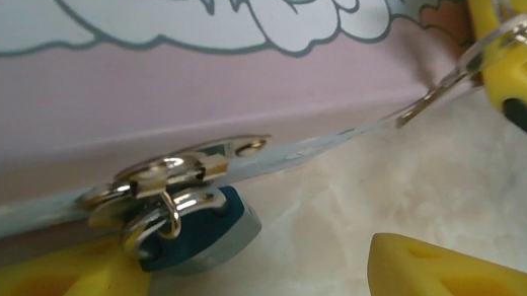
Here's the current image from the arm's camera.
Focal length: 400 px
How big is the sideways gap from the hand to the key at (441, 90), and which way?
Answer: 35 millimeters right
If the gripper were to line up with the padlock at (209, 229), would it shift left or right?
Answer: Left
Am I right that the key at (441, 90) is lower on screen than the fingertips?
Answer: No
